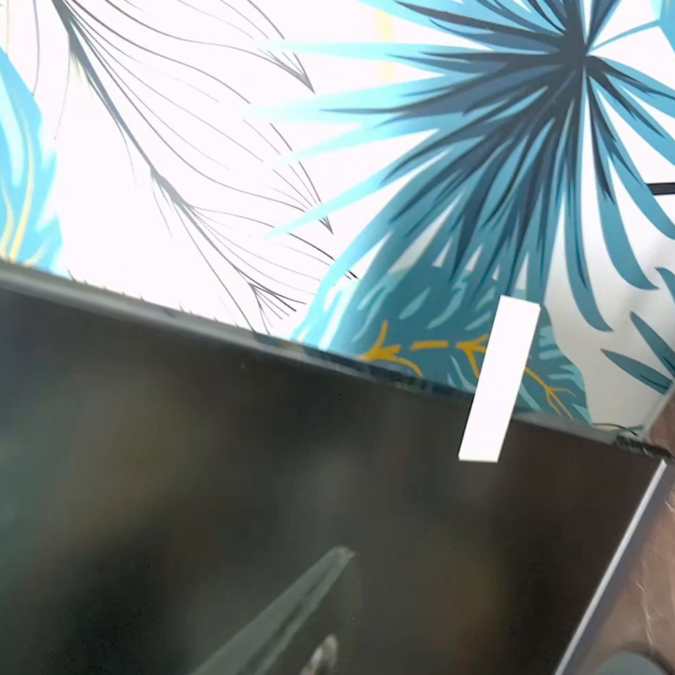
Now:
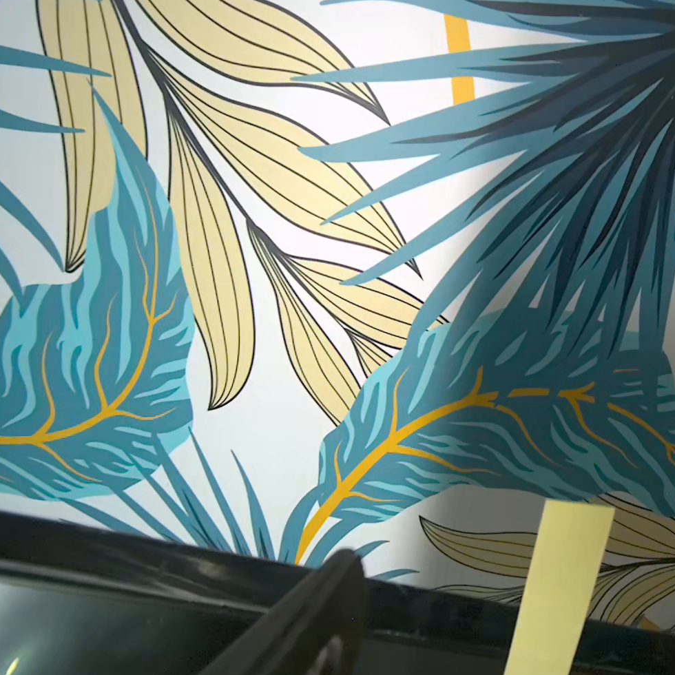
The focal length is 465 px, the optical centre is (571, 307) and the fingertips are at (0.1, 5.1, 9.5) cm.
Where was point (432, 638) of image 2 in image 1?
[427, 400]
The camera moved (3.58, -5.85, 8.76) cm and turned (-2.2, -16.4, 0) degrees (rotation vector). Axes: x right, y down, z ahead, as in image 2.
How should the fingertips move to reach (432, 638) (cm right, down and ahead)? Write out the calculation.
Same point in image 1: (427, 400)
Lens distortion: small
Corrected for the turn = (427, 400) rotated by (2.2, 16.4, 0) degrees = (565, 378)
Disparity in y = 378 - 638 = -260 px
Pixels from centre = 378 - 307 = 71 px
Depth = (focal length · move down - pixels from centre · move ahead) / disparity = (465 · (-5.85) - 71 · 8.76) / (-260) = (-2720.25 - 621.96) / (-260) = -3342.21 / (-260) = 12.9 cm
Right of the camera ≈ -3.8 cm
Down from the camera ≈ 8.6 cm
Offset = (right, down, depth) - fingertips = (-3.8, 8.6, 12.9) - (0.1, 5.1, 9.5) = (-3.9, 3.5, 3.4) cm
Between the fingers? no
